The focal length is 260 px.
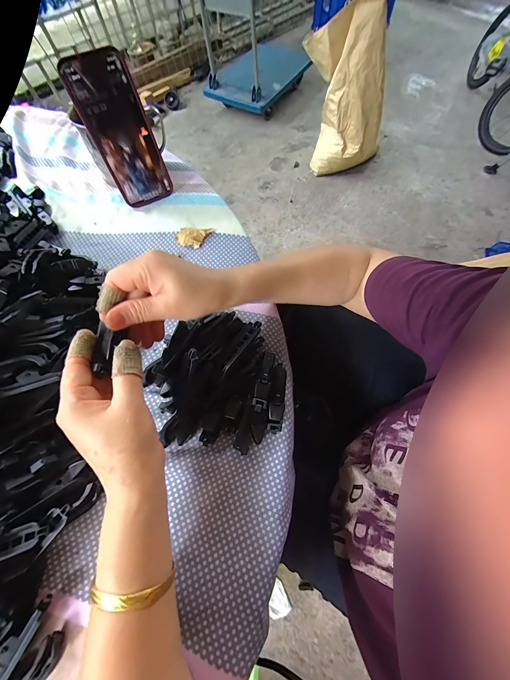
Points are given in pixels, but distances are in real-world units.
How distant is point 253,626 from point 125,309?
28.1cm

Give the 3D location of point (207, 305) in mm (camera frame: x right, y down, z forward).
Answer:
(-42, -31, 234)

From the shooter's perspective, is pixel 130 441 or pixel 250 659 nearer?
pixel 130 441

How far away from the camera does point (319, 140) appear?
66.24 inches

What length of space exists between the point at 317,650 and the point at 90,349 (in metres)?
1.144

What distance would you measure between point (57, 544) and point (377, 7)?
1834 mm

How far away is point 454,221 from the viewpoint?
1.453 m

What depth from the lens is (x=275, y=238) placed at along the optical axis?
4.688 ft

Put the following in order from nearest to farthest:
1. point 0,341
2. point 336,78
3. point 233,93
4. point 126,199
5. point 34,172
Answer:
point 0,341 → point 126,199 → point 34,172 → point 336,78 → point 233,93

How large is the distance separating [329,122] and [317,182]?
0.303 metres

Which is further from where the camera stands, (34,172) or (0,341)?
(34,172)

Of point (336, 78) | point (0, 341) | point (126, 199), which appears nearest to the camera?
point (0, 341)

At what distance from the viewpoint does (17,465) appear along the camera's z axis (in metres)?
0.238

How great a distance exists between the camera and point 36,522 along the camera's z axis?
8.63 inches

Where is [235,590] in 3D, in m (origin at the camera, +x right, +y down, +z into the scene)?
(-0.017, 0.211, 0.222)

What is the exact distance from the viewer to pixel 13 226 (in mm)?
348

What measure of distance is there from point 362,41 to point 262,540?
1.744 meters

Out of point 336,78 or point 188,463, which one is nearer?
point 188,463

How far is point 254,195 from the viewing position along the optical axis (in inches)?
61.65

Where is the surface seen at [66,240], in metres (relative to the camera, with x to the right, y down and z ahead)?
(-0.275, -0.145, 0.385)

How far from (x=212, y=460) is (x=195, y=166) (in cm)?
208.2

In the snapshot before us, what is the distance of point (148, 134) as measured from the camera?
364 mm

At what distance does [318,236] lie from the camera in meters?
1.437
